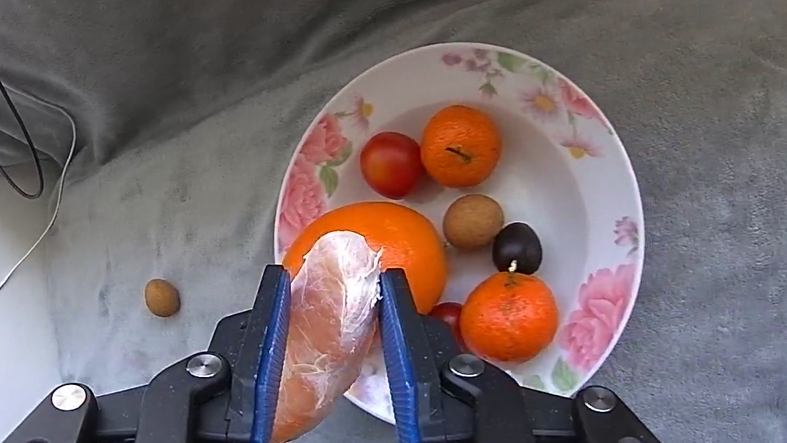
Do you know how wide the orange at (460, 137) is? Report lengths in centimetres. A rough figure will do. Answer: Approximately 4 cm.
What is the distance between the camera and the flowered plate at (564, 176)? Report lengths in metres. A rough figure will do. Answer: Estimated at 0.17 m.
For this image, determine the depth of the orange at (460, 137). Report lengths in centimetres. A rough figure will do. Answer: Estimated at 18 cm.
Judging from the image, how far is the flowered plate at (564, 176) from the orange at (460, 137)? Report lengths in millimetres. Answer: roughly 50 mm
